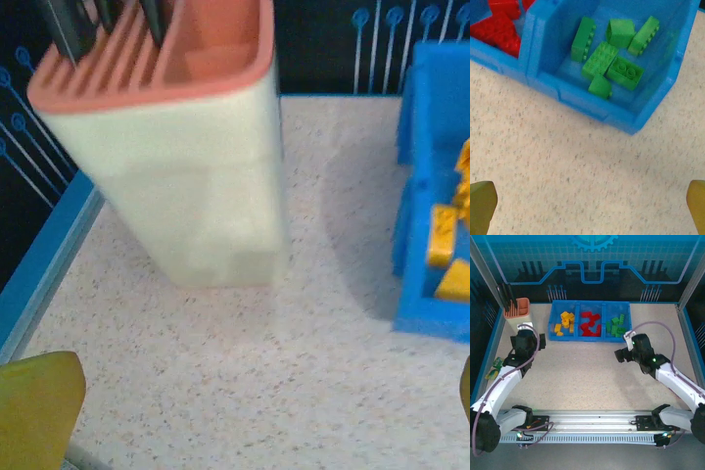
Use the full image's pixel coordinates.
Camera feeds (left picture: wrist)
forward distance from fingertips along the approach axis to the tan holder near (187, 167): 142 mm
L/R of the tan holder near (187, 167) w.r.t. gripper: Left
